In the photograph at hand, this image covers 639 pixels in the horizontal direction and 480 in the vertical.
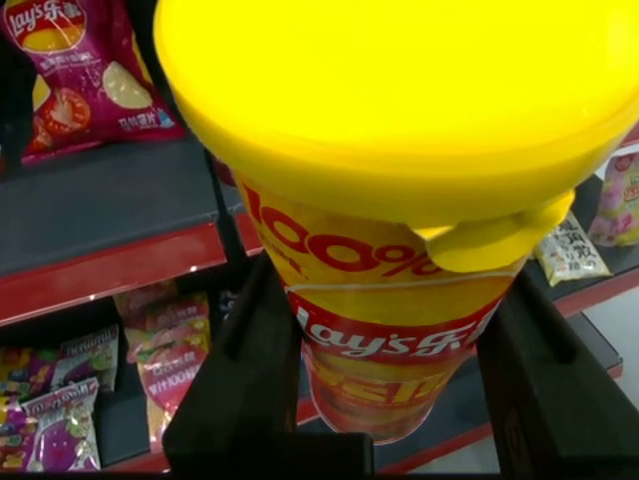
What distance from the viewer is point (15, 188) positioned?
0.469 m

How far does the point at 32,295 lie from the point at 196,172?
0.584ft

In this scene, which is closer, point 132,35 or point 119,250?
point 119,250

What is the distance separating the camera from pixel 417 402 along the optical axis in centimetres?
10.5

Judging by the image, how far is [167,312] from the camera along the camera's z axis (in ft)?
2.728

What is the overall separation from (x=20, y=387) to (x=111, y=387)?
163mm

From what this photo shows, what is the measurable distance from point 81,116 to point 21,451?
536 mm

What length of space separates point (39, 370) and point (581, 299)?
3.324 feet

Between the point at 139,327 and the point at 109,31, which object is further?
the point at 139,327

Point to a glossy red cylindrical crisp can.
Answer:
[385, 387]

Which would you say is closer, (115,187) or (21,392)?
(115,187)

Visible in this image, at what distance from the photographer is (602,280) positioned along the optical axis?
81.5 centimetres

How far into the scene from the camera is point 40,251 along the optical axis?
1.270ft

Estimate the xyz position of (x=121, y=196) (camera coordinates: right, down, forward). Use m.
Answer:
(-0.191, -0.042, 0.436)

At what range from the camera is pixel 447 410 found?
1.086 meters

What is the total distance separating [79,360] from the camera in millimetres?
792

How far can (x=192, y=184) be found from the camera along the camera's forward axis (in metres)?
0.436

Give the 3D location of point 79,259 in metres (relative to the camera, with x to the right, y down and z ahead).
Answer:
(-0.201, 0.016, 0.378)
